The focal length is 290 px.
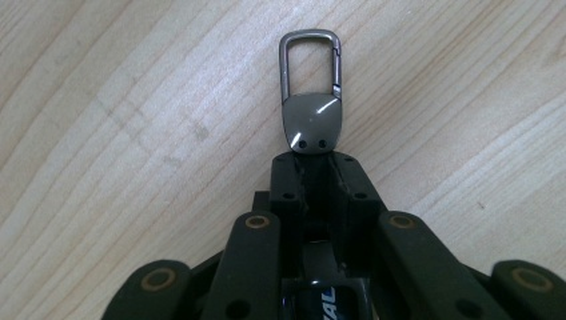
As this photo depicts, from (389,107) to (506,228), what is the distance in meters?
0.072

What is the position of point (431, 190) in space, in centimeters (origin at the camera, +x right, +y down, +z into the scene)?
(5.9, 1.2, 11.5)

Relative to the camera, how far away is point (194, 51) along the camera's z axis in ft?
0.342

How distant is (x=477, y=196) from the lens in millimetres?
116

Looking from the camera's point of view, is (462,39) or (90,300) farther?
(90,300)

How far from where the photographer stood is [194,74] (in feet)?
0.348

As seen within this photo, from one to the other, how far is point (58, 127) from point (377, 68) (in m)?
0.122

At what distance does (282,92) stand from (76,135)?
0.081m

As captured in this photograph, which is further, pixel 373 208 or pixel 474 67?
pixel 474 67

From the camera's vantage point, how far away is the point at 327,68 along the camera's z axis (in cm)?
10.6

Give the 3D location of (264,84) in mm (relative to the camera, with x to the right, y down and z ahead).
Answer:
(-7, -28, 107)

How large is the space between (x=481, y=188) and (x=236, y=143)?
0.324ft

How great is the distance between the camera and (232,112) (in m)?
0.109

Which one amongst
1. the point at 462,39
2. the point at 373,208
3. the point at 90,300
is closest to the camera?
the point at 373,208

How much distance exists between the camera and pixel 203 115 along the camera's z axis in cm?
10.9

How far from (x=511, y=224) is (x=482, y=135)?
4.1 cm

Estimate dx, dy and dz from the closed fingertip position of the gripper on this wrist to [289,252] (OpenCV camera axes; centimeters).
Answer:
(-0.8, 1.8, -3.4)

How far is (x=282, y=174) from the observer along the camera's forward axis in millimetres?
85

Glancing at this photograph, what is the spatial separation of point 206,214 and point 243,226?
0.172 feet

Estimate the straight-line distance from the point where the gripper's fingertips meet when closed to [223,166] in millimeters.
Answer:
33

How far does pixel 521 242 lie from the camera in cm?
12.0

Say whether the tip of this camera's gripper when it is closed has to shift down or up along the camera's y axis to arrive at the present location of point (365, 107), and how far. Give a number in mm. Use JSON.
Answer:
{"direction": "up", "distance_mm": 27}

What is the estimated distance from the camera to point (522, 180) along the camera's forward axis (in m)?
0.114

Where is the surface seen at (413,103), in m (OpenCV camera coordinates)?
(0.049, -0.021, 0.108)

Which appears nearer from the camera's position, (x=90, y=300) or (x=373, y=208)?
(x=373, y=208)

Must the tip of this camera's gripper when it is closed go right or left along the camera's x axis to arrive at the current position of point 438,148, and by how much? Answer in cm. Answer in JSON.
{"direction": "right", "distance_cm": 5.1}

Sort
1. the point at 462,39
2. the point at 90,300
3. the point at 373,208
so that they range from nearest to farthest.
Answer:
1. the point at 373,208
2. the point at 462,39
3. the point at 90,300
